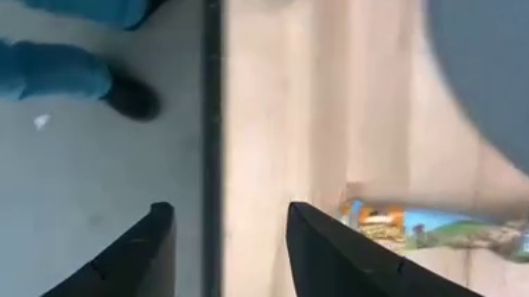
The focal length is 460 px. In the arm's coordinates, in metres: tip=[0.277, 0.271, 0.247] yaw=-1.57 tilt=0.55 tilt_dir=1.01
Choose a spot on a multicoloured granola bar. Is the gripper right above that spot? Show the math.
Multicoloured granola bar: pixel (447, 232)
Where the gripper would land: (370, 149)
Offset right in the picture ≈ 0.052 m
Offset up in the picture ≈ -0.052 m
Picture right, in the arm's axes = (cos(yaw), sin(yaw)) = (cos(-1.57), sin(-1.57)) = (0.001, -1.000)
Picture up, in the arm's axes = (-sin(yaw), cos(yaw)) = (1.000, 0.001)
Move = offset right × picture right + offset up × picture up = 0.052 × (0.001, -1.000) + (-0.052) × (1.000, 0.001) = (-0.052, -0.052) m
New position = tip + move = (0.277, 0.271) + (-0.052, -0.052) = (0.225, 0.219) m
Distance to move = √((-0.052)² + (-0.052)²) = 0.074 m
Lined up (within 0.02 m)? 0.074 ≥ 0.02, so no
